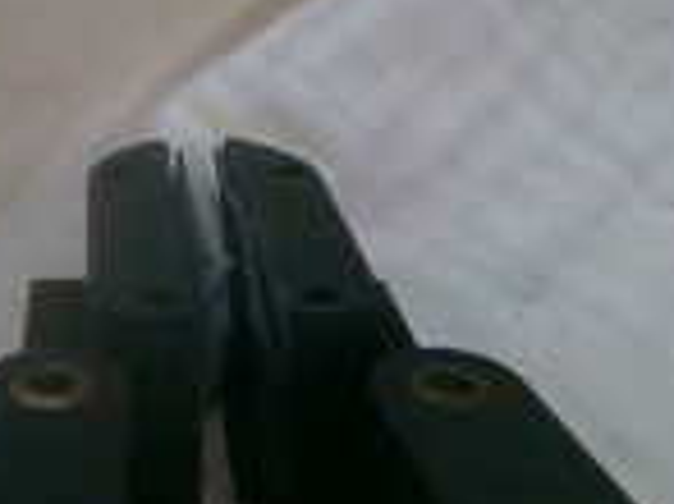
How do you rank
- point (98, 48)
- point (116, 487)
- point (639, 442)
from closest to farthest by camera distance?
point (116, 487)
point (639, 442)
point (98, 48)

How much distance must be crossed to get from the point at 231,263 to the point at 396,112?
3.1 cm

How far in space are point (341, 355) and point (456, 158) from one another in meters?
0.042

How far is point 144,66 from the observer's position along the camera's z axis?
126 millimetres

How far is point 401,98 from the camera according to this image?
11.2cm

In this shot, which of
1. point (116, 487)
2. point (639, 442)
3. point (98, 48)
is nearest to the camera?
point (116, 487)

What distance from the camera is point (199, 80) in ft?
0.417

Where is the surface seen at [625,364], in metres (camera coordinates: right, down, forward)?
(0.027, 0.010, 0.106)

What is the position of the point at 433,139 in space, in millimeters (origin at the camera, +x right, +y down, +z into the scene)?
(10, -12, 111)

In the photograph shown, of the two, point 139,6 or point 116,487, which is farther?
point 139,6

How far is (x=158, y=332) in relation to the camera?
0.074 meters

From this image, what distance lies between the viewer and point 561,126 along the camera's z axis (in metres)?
0.120

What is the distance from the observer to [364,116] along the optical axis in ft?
0.357

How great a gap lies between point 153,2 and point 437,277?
0.056 m

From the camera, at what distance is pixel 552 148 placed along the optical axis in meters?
0.117

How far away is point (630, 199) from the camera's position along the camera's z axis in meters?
0.116

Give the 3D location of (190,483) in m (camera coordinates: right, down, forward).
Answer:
(-0.011, 0.017, 0.076)

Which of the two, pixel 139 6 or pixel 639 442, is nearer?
pixel 639 442

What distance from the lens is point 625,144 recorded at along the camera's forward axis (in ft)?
0.398

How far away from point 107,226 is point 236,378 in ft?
0.054

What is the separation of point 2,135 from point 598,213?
68mm

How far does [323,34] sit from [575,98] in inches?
1.20

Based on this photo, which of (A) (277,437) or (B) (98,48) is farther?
(B) (98,48)
